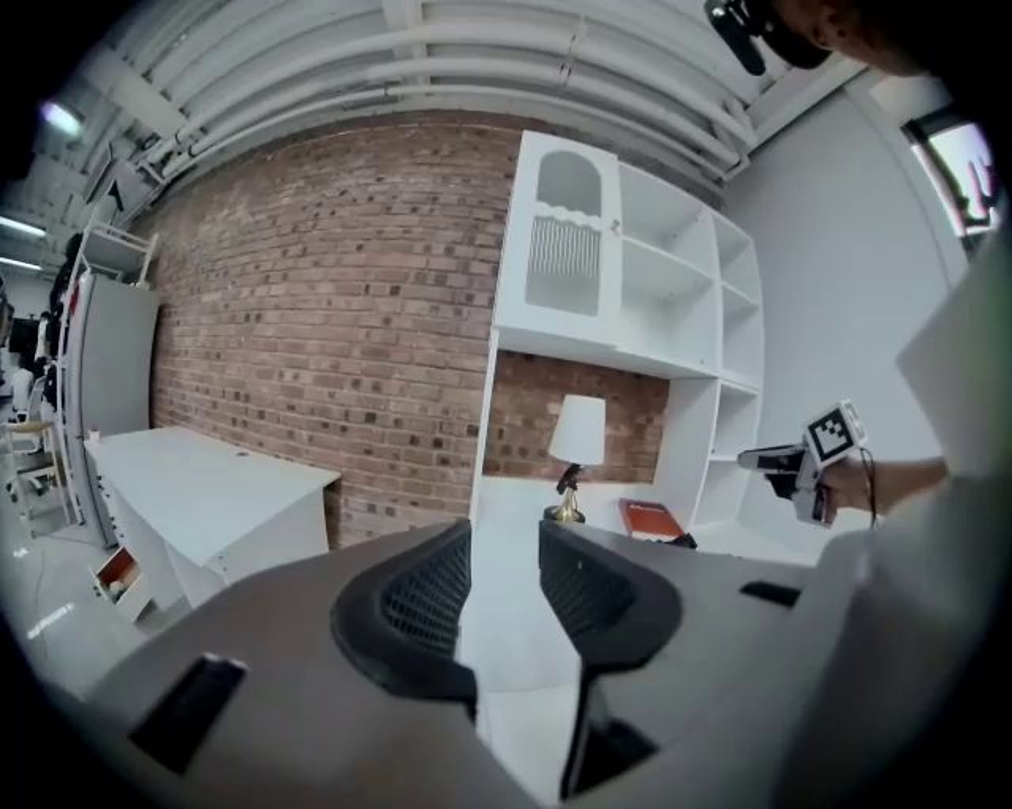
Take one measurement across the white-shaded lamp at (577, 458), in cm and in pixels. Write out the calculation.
Actual size ≈ 13.2 cm
Opposite edges: (553, 457), (602, 460)
Apparent size = √((602 − 553)² + (460 − 457)²) = 49 px
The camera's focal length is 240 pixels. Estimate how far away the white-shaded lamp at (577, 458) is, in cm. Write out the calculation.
Distance from the camera = focal length × actual size ÷ apparent size = 240 × 13.2 ÷ 49 = 64.7 cm
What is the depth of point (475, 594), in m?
0.366
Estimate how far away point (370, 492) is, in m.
0.822
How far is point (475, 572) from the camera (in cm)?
42.7
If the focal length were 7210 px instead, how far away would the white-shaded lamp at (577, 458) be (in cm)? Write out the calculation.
Distance from the camera = focal length × actual size ÷ apparent size = 7210 × 13.2 ÷ 49 = 1942.3 cm
